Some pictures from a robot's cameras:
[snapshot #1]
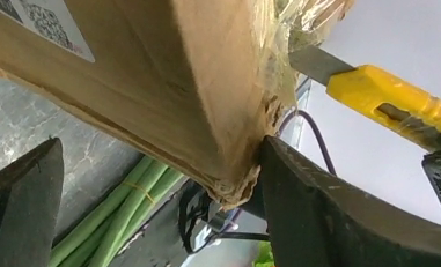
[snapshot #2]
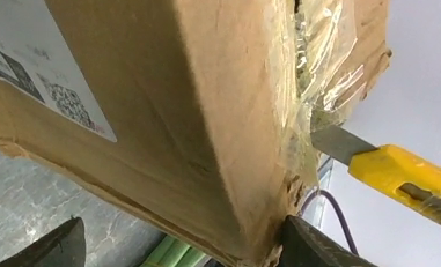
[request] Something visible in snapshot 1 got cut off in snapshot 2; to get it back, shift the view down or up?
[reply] down
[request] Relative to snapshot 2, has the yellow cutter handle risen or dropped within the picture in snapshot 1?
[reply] risen
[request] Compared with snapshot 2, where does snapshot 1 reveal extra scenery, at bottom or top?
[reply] bottom
